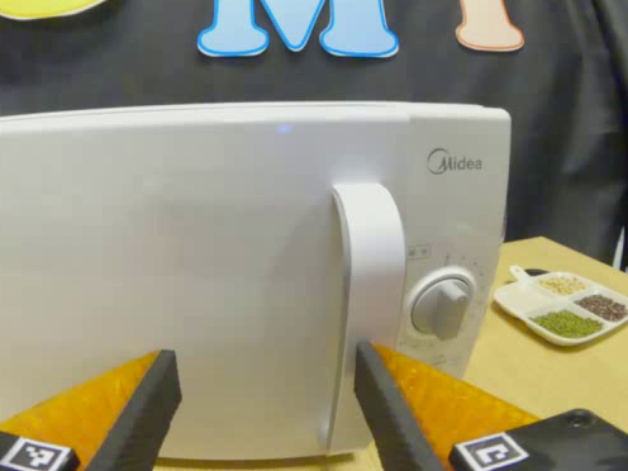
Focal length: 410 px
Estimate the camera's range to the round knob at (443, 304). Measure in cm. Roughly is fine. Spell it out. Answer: twenty-three centimetres
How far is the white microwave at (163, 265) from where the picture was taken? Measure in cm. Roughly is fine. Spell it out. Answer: seventeen centimetres
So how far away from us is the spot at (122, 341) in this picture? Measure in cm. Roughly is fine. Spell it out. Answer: eighteen centimetres
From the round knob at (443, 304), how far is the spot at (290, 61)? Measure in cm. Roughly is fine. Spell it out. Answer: fifty-six centimetres
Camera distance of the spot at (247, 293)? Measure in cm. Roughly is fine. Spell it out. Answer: eighteen centimetres
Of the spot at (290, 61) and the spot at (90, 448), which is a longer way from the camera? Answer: the spot at (290, 61)
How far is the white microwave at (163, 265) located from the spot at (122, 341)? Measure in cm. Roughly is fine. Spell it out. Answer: six centimetres
